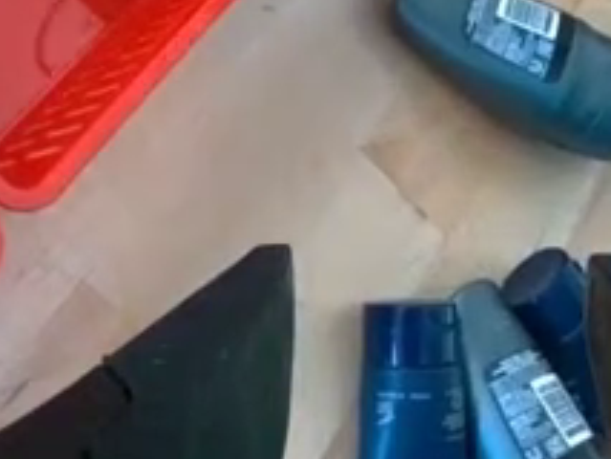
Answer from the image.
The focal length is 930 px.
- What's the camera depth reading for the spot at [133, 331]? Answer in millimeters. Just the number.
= 257
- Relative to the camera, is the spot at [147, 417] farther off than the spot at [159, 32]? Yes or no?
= No
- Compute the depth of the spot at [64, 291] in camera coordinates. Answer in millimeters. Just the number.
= 249
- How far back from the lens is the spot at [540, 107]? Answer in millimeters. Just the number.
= 322
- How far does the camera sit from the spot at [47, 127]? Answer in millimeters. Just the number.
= 227
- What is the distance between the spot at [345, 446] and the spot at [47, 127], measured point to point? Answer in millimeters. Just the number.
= 130
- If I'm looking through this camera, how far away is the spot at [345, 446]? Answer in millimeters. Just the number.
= 286
